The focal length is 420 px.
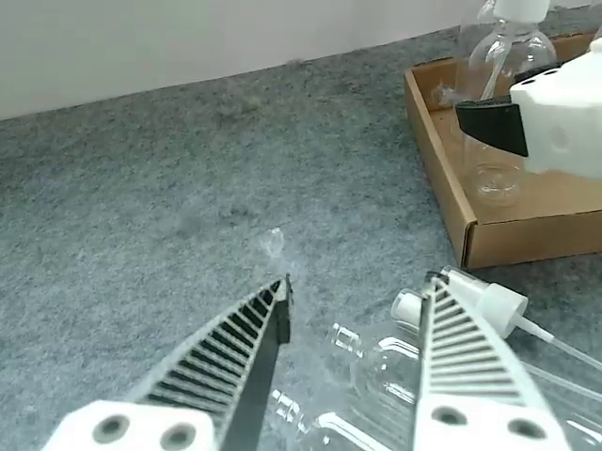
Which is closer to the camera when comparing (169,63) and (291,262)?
(291,262)

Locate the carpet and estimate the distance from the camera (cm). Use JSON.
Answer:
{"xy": [189, 188], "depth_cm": 33.3}

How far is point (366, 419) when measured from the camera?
201mm

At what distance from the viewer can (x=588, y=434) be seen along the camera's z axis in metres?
0.18

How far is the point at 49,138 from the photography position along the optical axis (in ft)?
1.39

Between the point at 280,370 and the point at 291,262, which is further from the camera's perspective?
the point at 291,262

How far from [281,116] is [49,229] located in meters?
0.21

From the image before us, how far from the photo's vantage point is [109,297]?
0.28 metres

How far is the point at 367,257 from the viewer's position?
258 mm

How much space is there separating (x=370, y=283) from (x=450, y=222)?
0.189ft

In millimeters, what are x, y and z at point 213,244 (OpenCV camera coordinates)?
(-60, 14, 290)

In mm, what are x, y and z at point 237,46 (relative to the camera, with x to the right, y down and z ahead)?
(-61, -174, 416)

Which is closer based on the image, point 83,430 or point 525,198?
point 83,430

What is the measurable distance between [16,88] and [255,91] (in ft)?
0.85

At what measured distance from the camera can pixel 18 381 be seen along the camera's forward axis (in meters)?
0.25

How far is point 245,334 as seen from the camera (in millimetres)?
108

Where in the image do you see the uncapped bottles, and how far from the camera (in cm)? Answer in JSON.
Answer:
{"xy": [376, 361], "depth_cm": 21.7}

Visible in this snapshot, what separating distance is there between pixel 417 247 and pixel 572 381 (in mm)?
101

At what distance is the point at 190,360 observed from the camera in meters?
0.10
